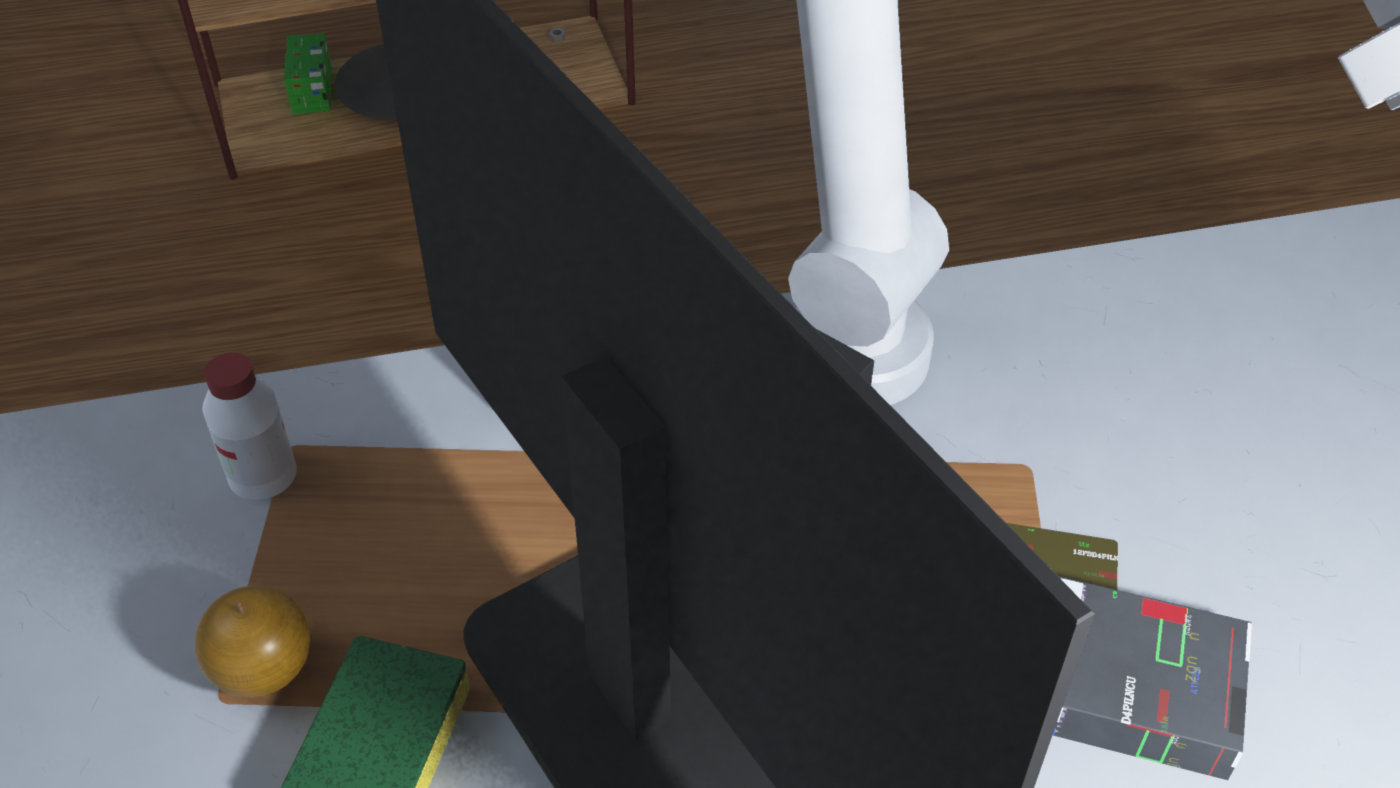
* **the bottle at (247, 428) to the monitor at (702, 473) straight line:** 41 cm
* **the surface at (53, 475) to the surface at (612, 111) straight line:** 167 cm
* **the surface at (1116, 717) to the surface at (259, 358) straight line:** 161 cm
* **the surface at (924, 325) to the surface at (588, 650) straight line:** 36 cm
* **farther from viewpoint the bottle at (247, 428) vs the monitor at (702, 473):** The bottle
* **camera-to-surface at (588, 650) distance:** 92 cm
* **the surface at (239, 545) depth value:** 102 cm
